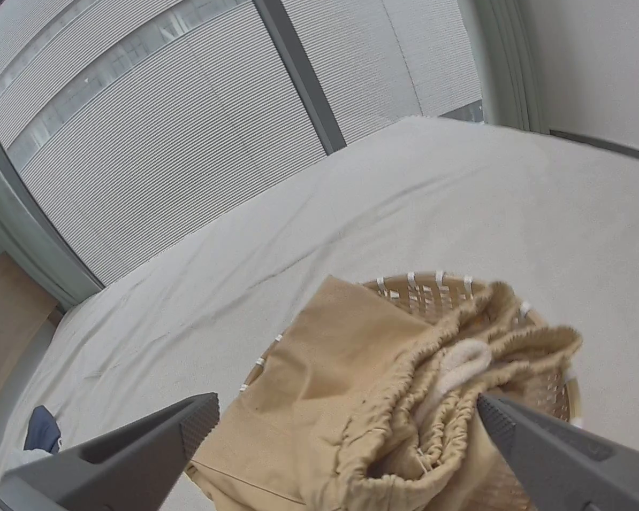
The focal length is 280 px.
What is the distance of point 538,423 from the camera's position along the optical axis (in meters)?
0.055

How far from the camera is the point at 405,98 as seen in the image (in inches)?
43.51

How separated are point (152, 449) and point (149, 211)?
136.0cm

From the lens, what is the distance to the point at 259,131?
1144 millimetres

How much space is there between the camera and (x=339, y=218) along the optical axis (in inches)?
24.10

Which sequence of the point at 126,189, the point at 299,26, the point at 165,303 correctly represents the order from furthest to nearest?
the point at 126,189, the point at 299,26, the point at 165,303

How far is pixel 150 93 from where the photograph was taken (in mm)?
980

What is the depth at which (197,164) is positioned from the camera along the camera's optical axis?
113.8cm

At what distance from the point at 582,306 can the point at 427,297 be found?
0.573 ft

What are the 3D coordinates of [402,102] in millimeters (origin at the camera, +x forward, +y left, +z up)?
(1114, -361, 685)

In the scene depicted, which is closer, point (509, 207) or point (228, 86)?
point (509, 207)

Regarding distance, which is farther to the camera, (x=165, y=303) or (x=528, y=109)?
(x=528, y=109)

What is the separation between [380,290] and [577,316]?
0.216 meters

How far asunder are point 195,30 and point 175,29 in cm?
8.8

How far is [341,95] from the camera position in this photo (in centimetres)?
106.8

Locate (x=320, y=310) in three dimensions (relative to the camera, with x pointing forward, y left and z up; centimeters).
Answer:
(28.0, -0.1, -5.6)

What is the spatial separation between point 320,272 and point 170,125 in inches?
40.51

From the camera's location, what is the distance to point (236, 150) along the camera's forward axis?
115.2 cm

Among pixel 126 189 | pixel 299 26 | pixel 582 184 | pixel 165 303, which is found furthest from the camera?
pixel 126 189

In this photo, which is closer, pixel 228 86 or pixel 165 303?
pixel 165 303

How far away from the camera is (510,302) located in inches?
7.59

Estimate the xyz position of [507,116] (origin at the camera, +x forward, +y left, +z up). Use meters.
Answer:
(1.071, -0.883, 0.674)

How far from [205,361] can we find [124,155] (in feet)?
3.594
